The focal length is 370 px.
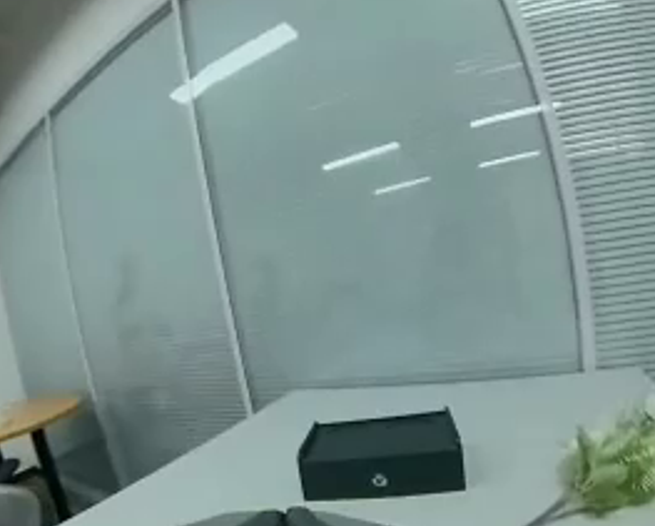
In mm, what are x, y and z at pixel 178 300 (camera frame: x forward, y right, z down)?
(1484, -618, 146)

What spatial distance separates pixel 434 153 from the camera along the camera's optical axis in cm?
109.0

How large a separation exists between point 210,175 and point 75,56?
127.9 cm

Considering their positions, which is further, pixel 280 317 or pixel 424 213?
pixel 280 317

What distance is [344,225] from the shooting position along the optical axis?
120.1 centimetres

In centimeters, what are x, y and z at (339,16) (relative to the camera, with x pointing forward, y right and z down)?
(118.6, 5.5, -82.6)

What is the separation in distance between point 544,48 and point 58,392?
2.877 metres

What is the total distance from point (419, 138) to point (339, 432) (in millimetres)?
858

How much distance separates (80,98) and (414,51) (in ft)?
5.630

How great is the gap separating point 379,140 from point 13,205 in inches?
97.79

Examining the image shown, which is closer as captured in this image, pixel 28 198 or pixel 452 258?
pixel 452 258

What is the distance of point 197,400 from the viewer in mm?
1456

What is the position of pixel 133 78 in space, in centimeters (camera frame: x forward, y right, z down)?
(157.2, -87.5, -88.8)

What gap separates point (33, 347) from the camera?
206.4cm

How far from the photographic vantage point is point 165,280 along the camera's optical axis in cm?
150.8

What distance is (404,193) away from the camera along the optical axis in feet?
3.692

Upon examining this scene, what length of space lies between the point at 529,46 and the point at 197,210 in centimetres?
123.4

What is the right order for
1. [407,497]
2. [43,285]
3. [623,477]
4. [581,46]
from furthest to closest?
1. [43,285]
2. [581,46]
3. [407,497]
4. [623,477]

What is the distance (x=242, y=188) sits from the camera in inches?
53.13

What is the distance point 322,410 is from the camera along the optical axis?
38.49 inches

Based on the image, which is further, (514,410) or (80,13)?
(80,13)

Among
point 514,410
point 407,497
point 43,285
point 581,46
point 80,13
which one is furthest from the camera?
point 43,285

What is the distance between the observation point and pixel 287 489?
1.834 ft
